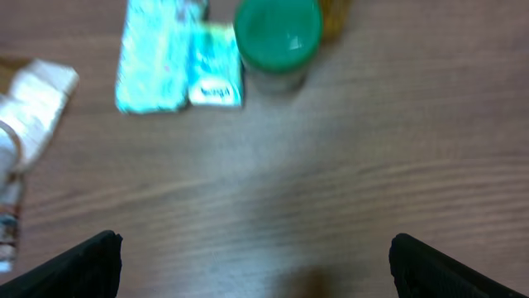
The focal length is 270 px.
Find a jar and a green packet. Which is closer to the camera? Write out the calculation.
Jar: at (278, 24), depth: about 19.1 cm
Green packet: at (216, 66), depth: about 25.0 cm
Compare the depths: 19.1 < 25.0
Closer to the camera: jar
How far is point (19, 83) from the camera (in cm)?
26.6
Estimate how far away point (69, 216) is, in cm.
28.3
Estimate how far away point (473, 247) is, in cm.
26.7
